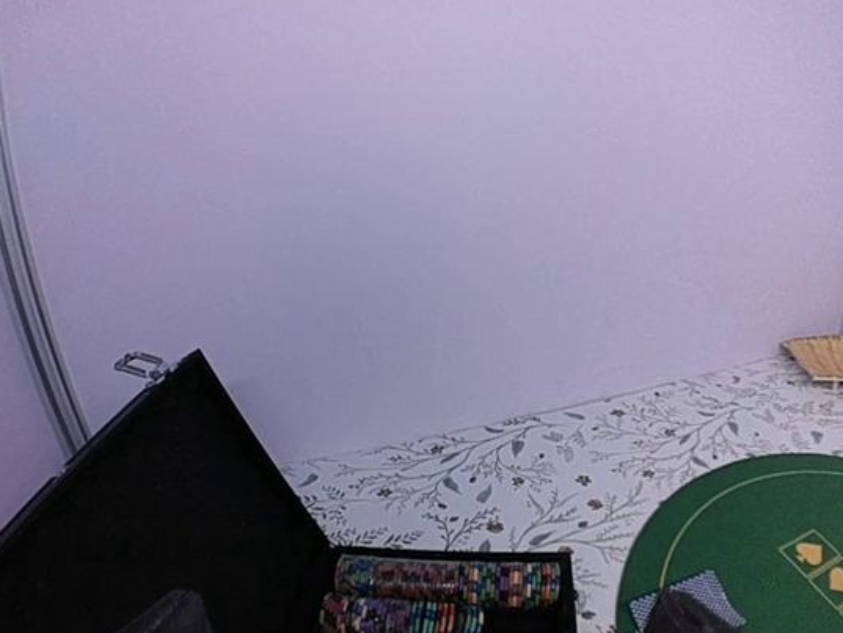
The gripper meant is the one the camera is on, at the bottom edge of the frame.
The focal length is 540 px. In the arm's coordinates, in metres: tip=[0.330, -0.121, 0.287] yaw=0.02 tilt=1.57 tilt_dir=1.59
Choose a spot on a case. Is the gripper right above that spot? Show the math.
Case: pixel (116, 553)
Where the gripper would land: below the picture
Error right in the picture ~ -0.182 m
Error up in the picture ~ 0.120 m
Picture right, in the arm's axes = (cos(yaw), sin(yaw)) = (cos(0.02), sin(0.02)) = (1.000, 0.020)
Picture up, in the arm's axes = (-sin(yaw), cos(yaw)) = (-0.020, 1.000)
Move = error right * picture right + error up * picture up = -0.182 * (1.000, 0.020) + 0.120 * (-0.020, 1.000) = (-0.184, 0.116) m
New position = tip + move = (0.330, -0.121) + (-0.184, 0.116) = (0.146, -0.005) m
Length of the move = sqrt((-0.184)**2 + 0.116**2) = 0.218 m
Lined up (within 0.02 m)? 0.218 >= 0.02, so no
